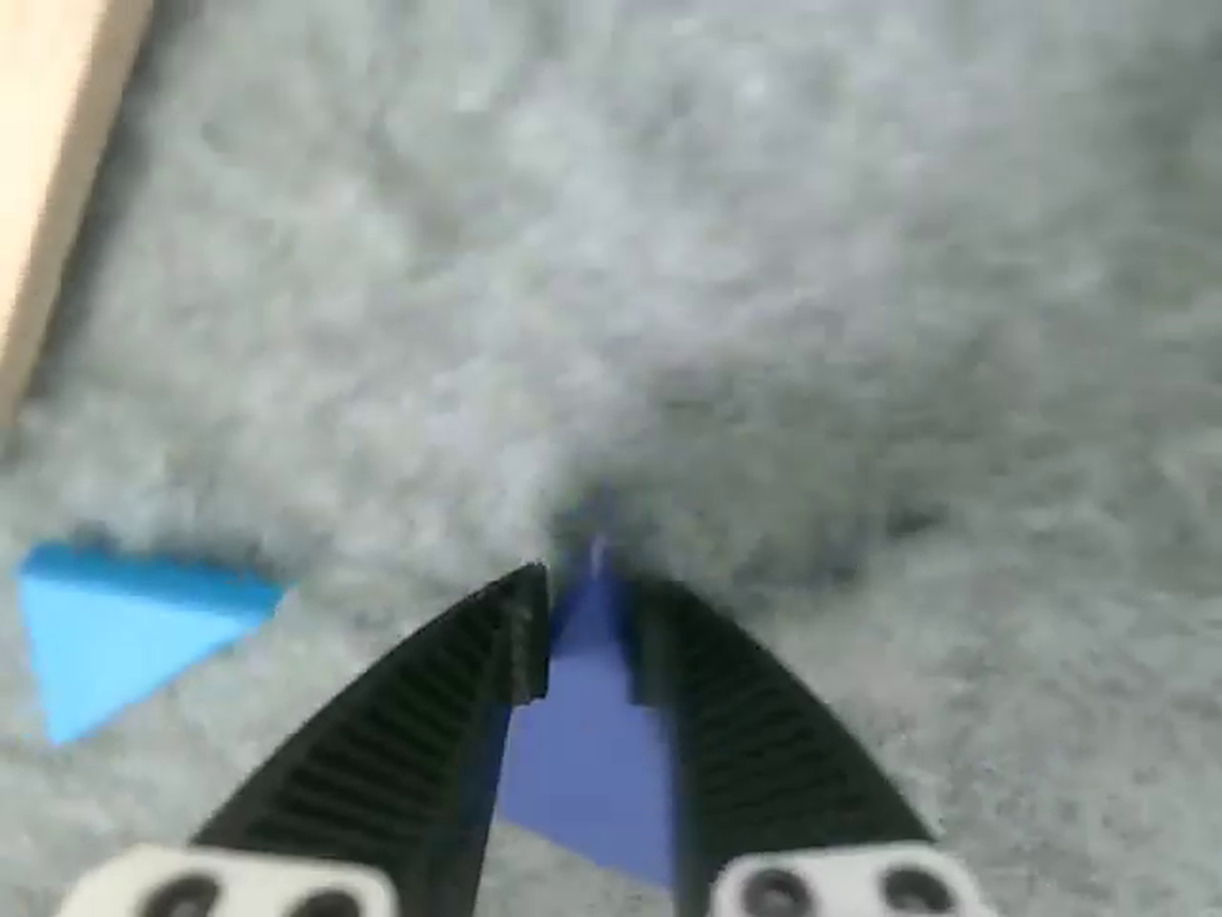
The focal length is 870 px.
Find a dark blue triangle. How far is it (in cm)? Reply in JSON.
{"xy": [587, 765], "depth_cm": 12.7}
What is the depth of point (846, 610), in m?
0.12
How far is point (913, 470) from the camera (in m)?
0.11
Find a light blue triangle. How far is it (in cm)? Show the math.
Position in the image: (117, 625)
Opposite edges: (95, 553), (172, 675)
Span in the image = sqrt((172 - 95)**2 + (675 - 553)**2) = 144 px
Actual span ~ 2.0 cm
Distance = focal length * actual span / span in the image = 870 * 2.0 / 144 = 12.1 cm
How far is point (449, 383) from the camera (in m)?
0.11
